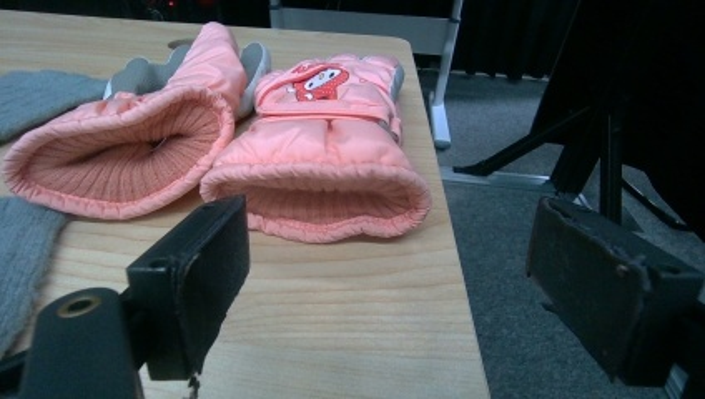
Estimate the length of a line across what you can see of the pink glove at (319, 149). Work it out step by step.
True size ≈ 8.0 cm
Edge pixels: (217, 158), (397, 143)
Size in pixels = √((397 - 217)² + (158 - 143)²) = 181 px
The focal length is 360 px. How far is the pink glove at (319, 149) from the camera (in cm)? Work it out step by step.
Depth = focal length · true size / size in pixels = 360 · 8.0 / 181 = 15.9 cm
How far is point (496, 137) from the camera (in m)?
1.502
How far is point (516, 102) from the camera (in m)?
1.795
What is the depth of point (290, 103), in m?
0.191
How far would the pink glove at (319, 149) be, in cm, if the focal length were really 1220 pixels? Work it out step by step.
Depth = focal length · true size / size in pixels = 1220 · 8.0 / 181 = 53.9 cm
